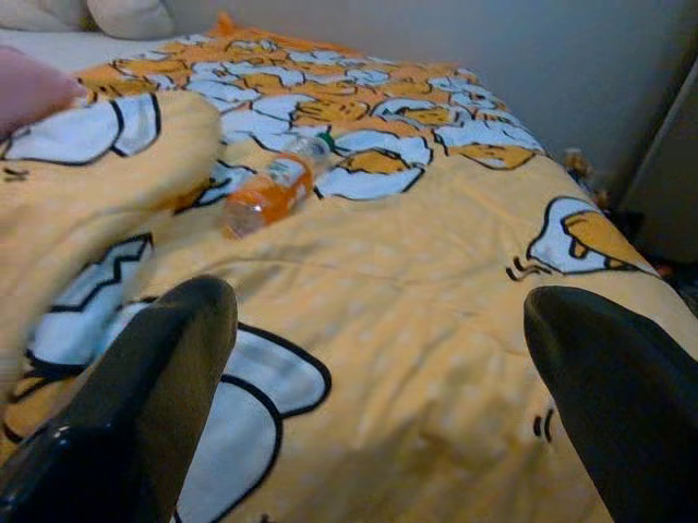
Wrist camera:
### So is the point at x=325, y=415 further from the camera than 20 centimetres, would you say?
Yes.

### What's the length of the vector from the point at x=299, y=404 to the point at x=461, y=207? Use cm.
28.8 centimetres.

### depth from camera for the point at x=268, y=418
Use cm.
31.9 centimetres.

